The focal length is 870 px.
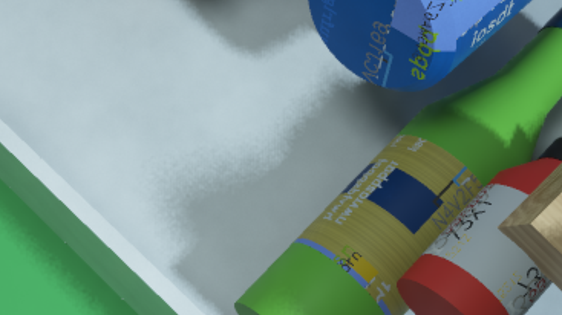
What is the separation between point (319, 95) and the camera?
0.492 metres

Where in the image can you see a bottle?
(409,207)

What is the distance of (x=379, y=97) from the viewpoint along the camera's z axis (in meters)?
0.494

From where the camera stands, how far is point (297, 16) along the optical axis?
50.8 centimetres

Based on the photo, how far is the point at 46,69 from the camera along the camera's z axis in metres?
0.483

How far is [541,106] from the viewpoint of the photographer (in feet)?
1.481
